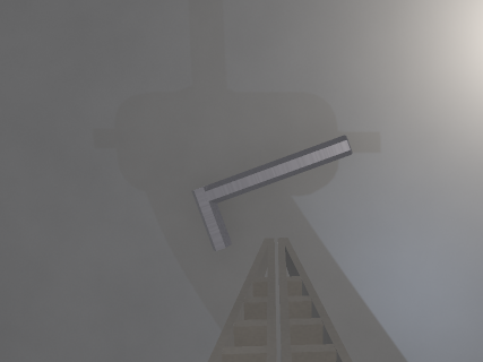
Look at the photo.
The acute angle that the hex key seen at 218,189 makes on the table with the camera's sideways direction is 21°.
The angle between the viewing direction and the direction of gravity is 11°.
